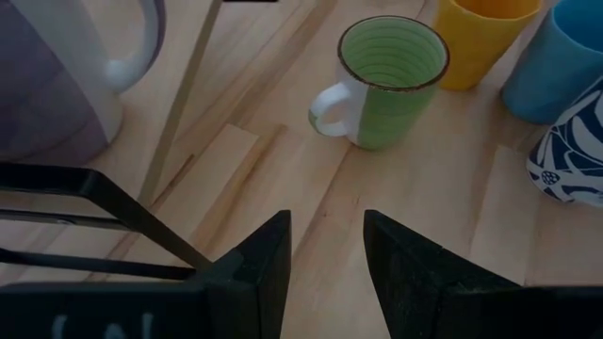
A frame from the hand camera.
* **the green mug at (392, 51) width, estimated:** 76 mm
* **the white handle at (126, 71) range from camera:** 131 mm
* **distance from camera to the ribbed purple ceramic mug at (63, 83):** 108 mm
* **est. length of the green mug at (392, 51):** 116 mm
